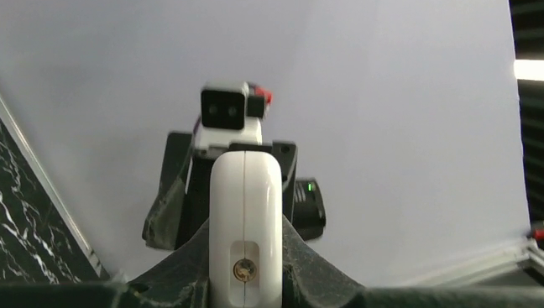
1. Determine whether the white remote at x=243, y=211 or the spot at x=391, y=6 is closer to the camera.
white remote at x=243, y=211
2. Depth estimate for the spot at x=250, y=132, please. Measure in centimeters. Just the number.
33.7
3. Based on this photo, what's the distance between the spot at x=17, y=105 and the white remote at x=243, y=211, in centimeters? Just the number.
82.6
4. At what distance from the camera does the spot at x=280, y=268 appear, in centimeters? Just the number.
8.3
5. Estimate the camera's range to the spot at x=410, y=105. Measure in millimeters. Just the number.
747
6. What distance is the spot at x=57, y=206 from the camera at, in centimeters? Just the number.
70.9
